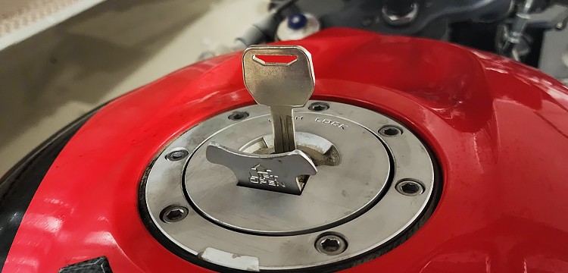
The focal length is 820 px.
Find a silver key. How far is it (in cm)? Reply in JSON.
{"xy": [279, 86], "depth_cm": 30.0}
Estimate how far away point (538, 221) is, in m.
0.275
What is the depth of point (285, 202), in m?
0.295
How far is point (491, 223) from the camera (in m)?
0.275
